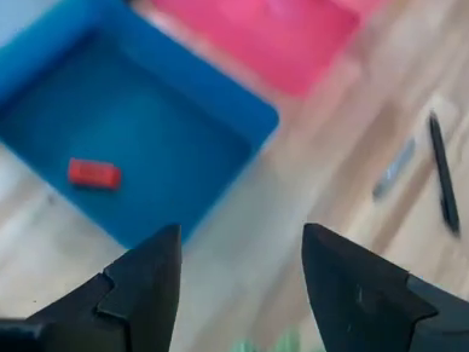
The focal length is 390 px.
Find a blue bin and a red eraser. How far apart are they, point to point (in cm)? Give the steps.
Blue bin: pixel (114, 136), depth ≈ 41.7 cm
Red eraser: pixel (92, 172), depth ≈ 39.1 cm
Difference across the image ≈ 4.2 cm
Depth difference = 41.7 - 39.1 = 2.6 cm
Straight-line distance = √(difference across the image² + depth difference²) = √(4.2² + 2.6²) = 4.9 cm
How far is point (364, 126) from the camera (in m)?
0.448
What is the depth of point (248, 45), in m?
0.438
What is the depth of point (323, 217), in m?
0.406
